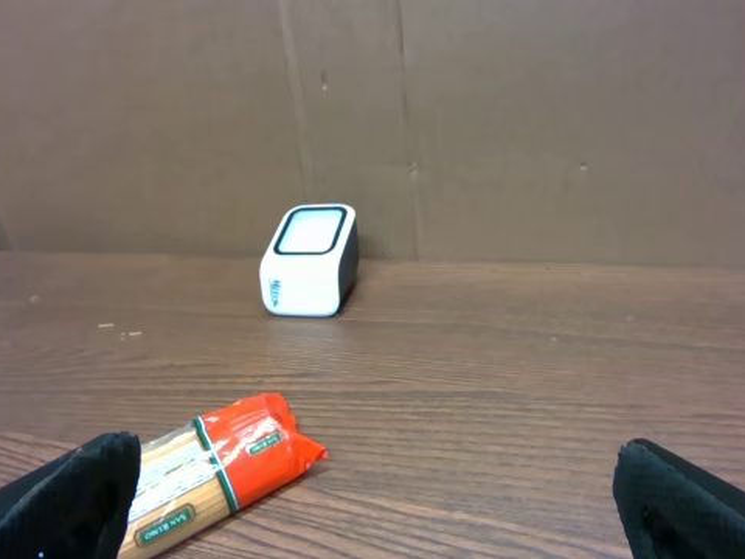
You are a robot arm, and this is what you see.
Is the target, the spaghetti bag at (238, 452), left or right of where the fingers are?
Left.
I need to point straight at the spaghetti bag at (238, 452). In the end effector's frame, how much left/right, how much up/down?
9.0 cm left / 16.4 cm down.
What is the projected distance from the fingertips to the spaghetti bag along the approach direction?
17.3 cm.
